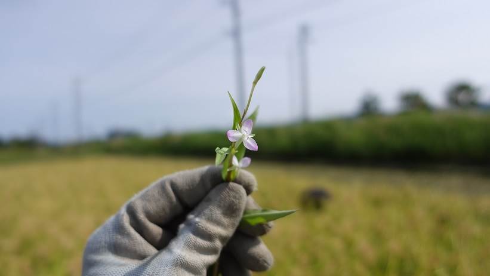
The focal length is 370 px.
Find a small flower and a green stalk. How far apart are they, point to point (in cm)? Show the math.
Small flower: at (243, 135), depth: about 20.8 cm
Green stalk: at (252, 91), depth: about 20.3 cm
Difference in the image plane: about 2.5 cm
Depth difference = 20.8 - 20.3 = 0.5 cm
Total distance = sqrt(difference in the image plane^2 + depth difference^2) = sqrt(2.5^2 + 0.5^2) = 2.5 cm
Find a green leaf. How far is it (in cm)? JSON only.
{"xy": [263, 215], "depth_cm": 25.8}
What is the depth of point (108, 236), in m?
0.31
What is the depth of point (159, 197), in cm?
30.9
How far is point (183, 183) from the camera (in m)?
0.31
